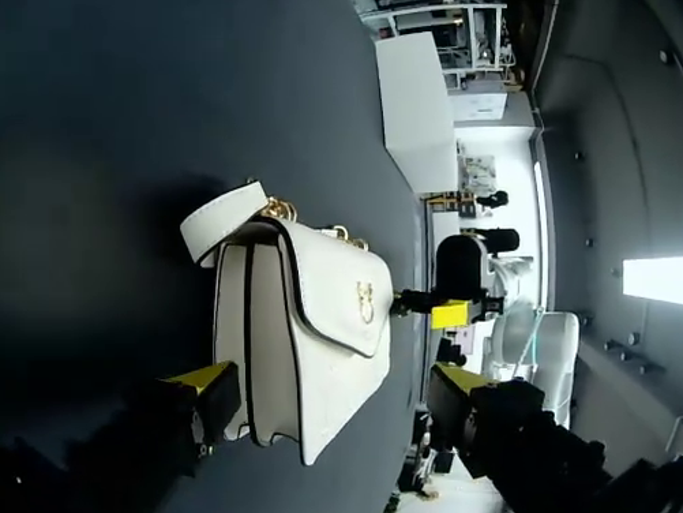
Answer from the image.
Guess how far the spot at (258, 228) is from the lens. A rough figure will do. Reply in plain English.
The distance between the lens and the spot at (258, 228) is 141mm.
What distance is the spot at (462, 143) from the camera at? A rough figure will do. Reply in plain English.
The spot at (462, 143) appears at a camera distance of 5399mm.
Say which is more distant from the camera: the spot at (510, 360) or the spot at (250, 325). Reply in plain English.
Between the spot at (250, 325) and the spot at (510, 360), the one that lies farther from the camera is the spot at (510, 360).
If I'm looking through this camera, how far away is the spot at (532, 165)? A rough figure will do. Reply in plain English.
The distance from the camera to the spot at (532, 165) is 4794mm.
